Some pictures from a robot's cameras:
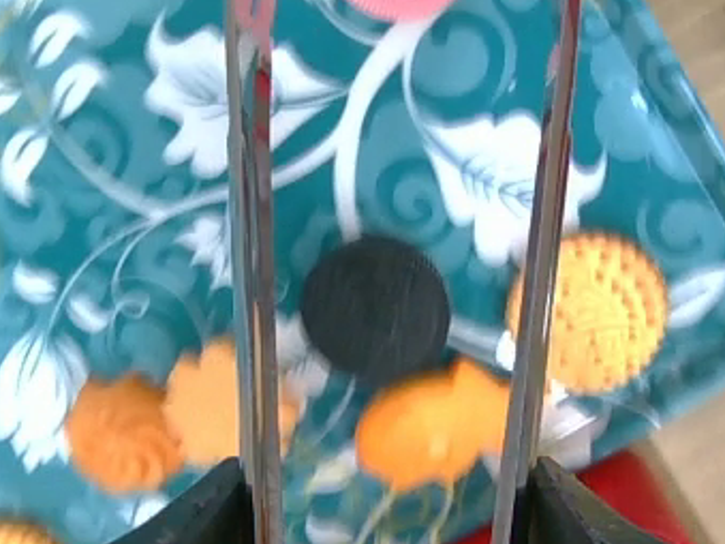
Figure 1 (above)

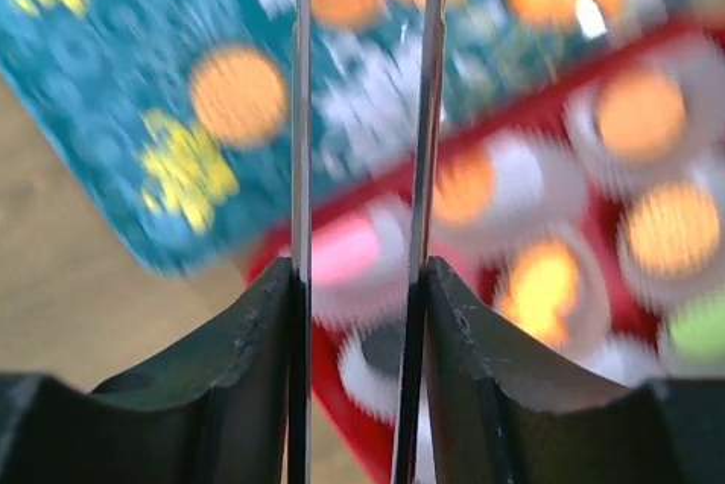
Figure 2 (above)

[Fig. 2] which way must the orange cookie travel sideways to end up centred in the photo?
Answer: right
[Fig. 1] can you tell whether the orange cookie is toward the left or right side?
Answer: right
